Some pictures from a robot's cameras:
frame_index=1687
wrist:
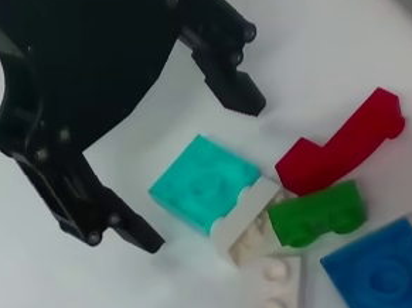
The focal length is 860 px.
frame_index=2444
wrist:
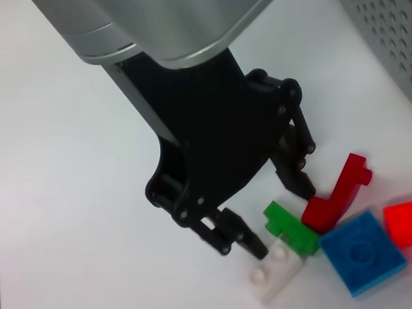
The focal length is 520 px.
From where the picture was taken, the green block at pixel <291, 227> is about 0.280 m away.
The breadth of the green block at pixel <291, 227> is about 0.014 m.
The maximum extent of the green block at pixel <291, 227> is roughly 0.034 m.
